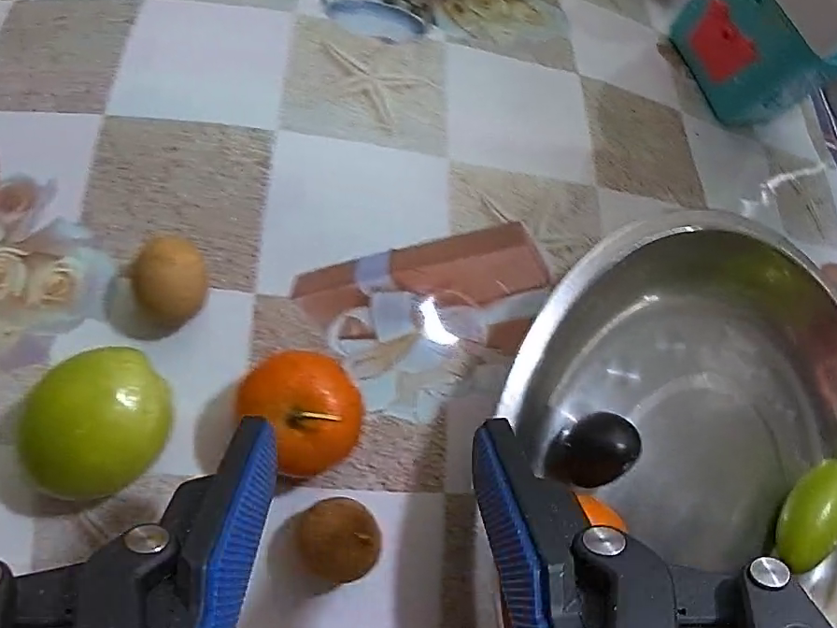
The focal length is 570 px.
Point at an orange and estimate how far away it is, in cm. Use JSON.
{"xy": [300, 412], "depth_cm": 15.0}
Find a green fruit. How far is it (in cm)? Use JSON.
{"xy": [95, 420], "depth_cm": 13.5}
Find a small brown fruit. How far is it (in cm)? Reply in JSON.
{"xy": [338, 538], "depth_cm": 14.9}
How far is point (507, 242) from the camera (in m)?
0.213
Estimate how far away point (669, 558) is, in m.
0.185
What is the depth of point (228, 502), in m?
0.085
